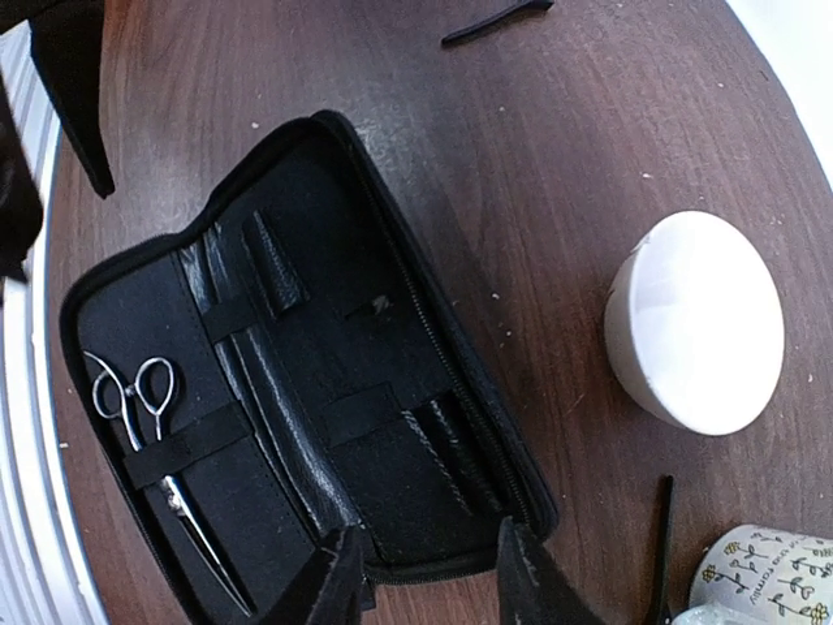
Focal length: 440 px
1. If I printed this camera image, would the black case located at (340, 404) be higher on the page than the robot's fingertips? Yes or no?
yes
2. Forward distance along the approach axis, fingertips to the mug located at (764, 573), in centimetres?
3.1cm
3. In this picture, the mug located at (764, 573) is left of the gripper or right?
right
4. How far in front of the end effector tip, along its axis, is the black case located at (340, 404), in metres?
0.095m
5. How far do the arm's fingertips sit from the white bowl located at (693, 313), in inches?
6.7in
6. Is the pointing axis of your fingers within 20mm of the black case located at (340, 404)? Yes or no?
no
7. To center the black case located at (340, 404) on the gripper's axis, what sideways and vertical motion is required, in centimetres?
left 3.8cm, down 2.8cm
